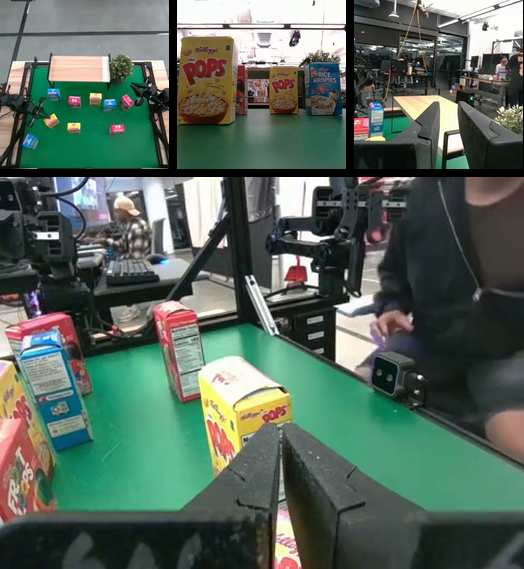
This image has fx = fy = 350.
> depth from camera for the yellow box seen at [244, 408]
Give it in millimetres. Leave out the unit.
216
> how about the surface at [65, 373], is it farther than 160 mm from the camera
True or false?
true
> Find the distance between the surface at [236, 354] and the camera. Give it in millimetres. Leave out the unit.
633
